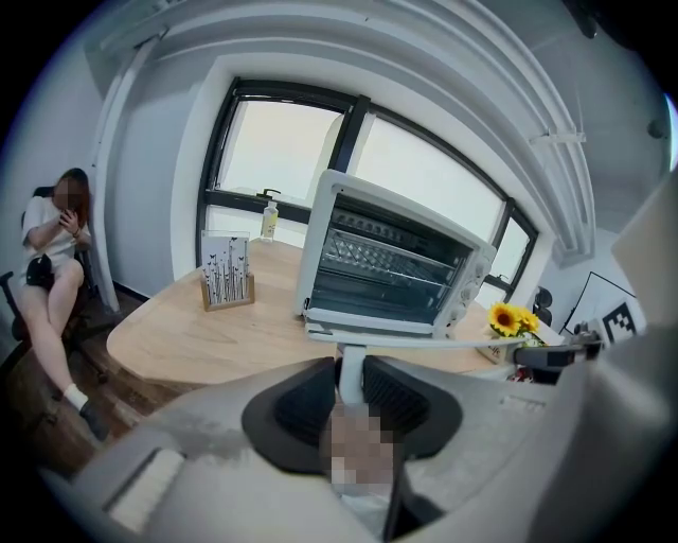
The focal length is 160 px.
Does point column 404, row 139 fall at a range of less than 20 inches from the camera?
no

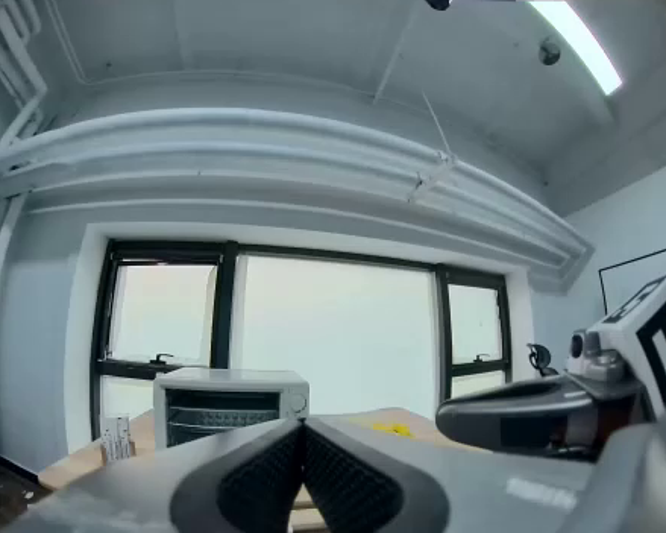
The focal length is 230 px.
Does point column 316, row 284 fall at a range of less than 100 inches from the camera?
yes

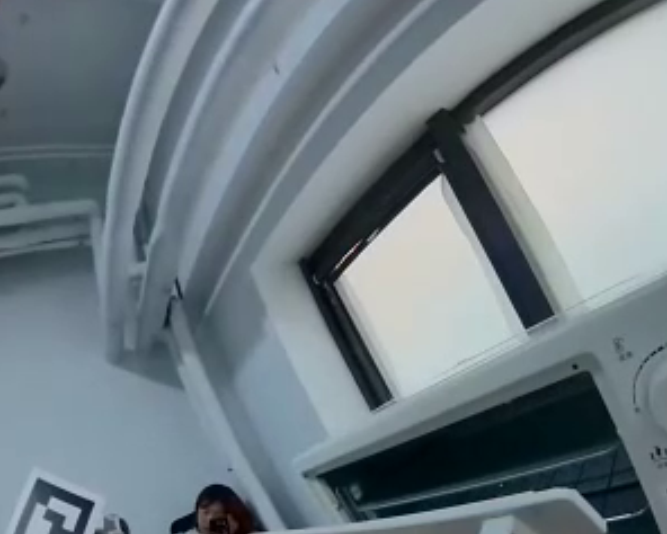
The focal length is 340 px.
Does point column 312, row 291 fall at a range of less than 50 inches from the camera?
no

